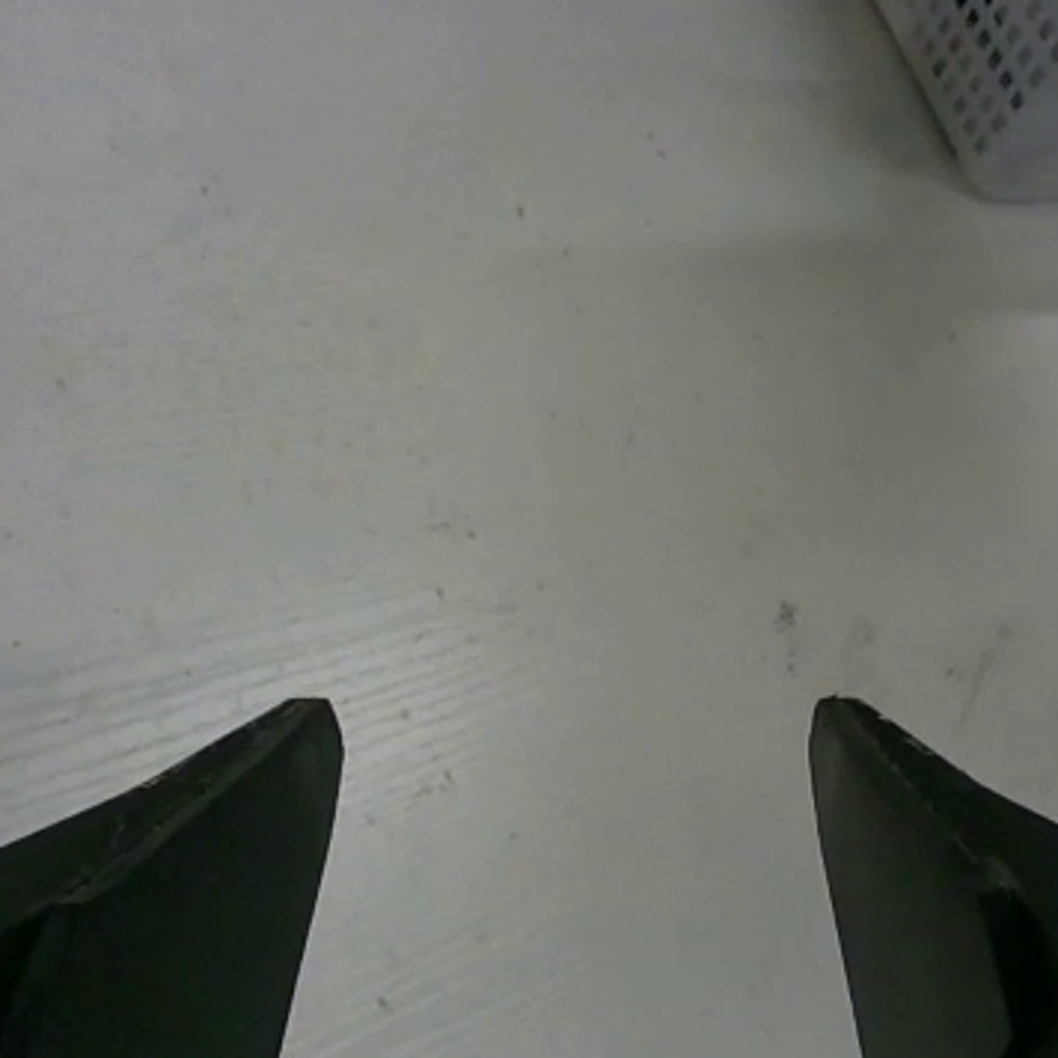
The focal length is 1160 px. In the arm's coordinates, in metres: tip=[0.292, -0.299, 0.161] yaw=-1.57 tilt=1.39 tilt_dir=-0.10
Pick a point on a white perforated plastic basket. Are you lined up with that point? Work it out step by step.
White perforated plastic basket: at (1053, 102)
Spot straight below the gripper: (276, 932)
Error right in the picture ≈ 0.243 m
Error up in the picture ≈ 0.332 m
Picture right, in the arm's axes = (cos(yaw), sin(yaw)) = (cos(-1.57), sin(-1.57)) = (0.001, -1.000)
Picture up, in the arm's axes = (-sin(yaw), cos(yaw)) = (1.000, 0.001)
Move = error right × picture right + error up × picture up = 0.243 × (0.001, -1.000) + 0.332 × (1.000, 0.001) = (0.332, -0.243) m
Target = tip + move = (0.292, -0.299) + (0.332, -0.243) = (0.624, -0.542) m
Length of the move = √(0.332² + (-0.243)²) = 0.411 m
Lined up (within 0.02 m)? 0.411 ≥ 0.02, so no
